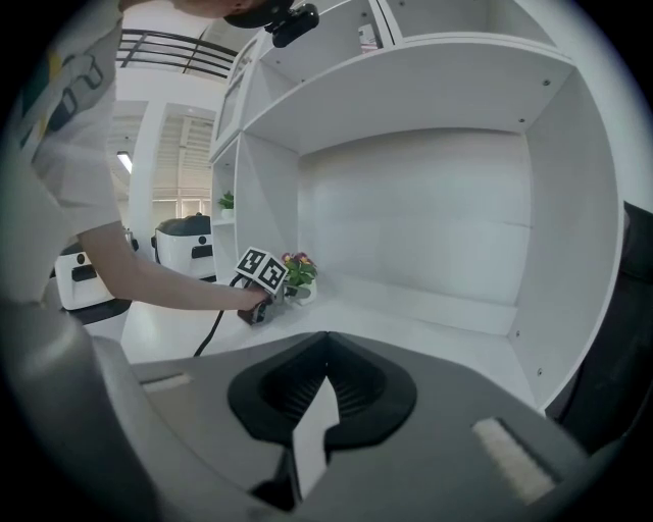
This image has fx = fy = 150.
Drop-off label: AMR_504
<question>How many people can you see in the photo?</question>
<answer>There is one person in view.</answer>
<question>Give the 3D distance separating the point at (217, 274) and the pot near (299, 277). Answer in m. A rough figure will do.</question>
<answer>0.43 meters</answer>
<question>Camera distance of the point at (264, 263)? Answer in m. A rough figure will do.</question>
<answer>0.29 meters</answer>
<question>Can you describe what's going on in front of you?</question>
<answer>A person in a white top is reaching into a white shelving unit, holding a device with a black-and-white marker cube beside a small flowering plant. Dark gripper parts fill the bottom of the view, and behind the person are white-and-black machines and tall windows or openings with blinds.</answer>
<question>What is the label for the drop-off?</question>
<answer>AMR_504</answer>
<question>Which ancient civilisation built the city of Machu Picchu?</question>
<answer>The Inca.</answer>
<question>I want the one farther from the camera, the point at (217, 274) or the point at (394, 316).</question>
<answer>the point at (217, 274)</answer>
<question>what is distance of the pot near (299, 277) to the camera
Answer in m. A rough figure will do.</question>
<answer>0.40 meters</answer>
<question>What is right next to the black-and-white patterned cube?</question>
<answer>A small potted plant with reddish-pink flowers is right next to the cube.</answer>
